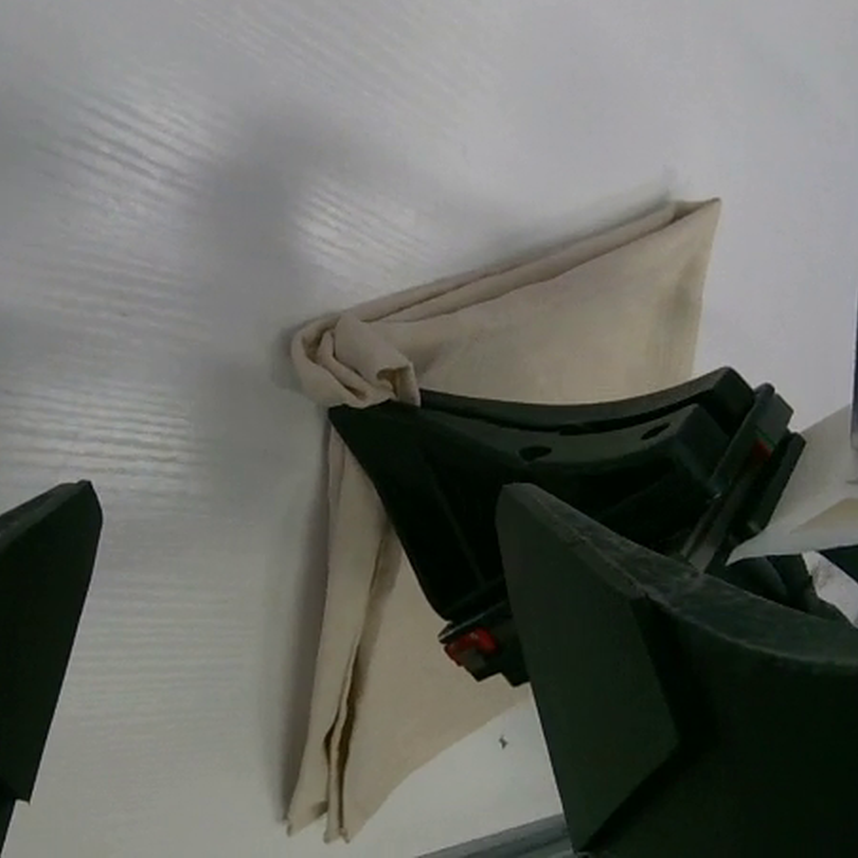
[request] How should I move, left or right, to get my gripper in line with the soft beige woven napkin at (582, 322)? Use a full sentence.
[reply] Aligning the TCP with the soft beige woven napkin at (582, 322) requires a shift to the right.
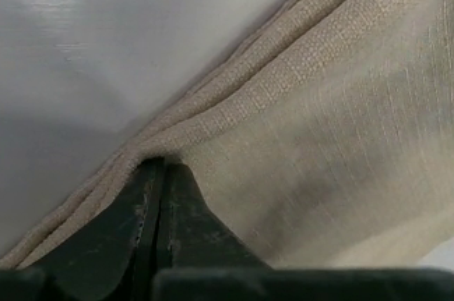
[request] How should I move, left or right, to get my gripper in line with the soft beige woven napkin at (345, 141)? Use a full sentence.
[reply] Aligning the TCP with the soft beige woven napkin at (345, 141) requires a shift to the right.
